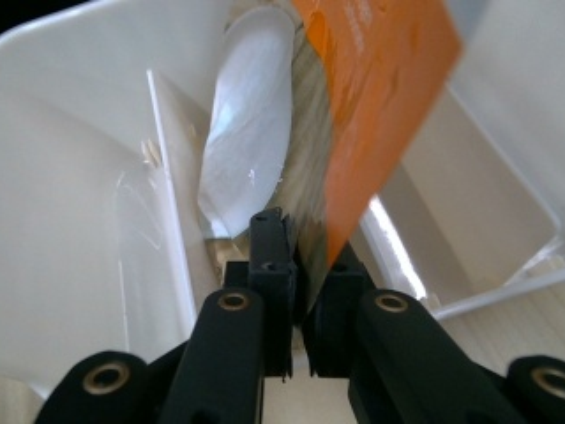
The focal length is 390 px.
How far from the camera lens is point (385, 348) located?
2.36 inches

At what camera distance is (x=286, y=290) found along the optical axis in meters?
0.08

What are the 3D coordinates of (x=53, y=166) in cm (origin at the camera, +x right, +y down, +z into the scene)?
(-10.4, -2.0, 16.5)

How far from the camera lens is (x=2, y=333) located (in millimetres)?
107

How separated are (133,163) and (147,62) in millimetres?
63

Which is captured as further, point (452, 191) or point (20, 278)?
point (452, 191)

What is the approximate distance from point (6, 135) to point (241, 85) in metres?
0.09

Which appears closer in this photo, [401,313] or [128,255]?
[401,313]

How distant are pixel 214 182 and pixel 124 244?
0.275 ft

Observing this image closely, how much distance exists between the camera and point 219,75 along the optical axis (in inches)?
6.02

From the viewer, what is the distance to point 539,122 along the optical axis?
186mm

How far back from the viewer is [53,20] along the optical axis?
143 mm

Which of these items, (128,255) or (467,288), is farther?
(128,255)

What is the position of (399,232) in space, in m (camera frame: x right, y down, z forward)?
(0.054, 0.010, 0.185)

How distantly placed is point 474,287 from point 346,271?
11.7 cm

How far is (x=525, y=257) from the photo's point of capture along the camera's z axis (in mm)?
172

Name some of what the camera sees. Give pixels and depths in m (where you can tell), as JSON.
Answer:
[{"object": "white round lid", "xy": [249, 151], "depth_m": 0.132}, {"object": "orange packet", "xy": [371, 80]}]

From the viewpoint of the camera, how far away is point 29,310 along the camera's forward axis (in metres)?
0.12
